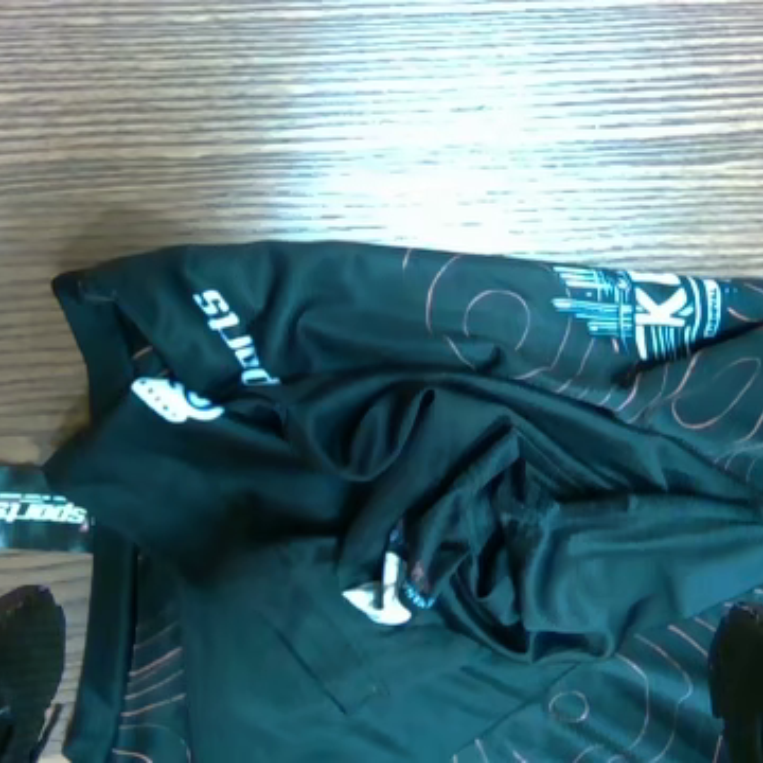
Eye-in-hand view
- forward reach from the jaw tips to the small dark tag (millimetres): 121
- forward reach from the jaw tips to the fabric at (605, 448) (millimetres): 143
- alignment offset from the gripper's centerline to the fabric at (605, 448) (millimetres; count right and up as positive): (78, -59)
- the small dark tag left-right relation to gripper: left
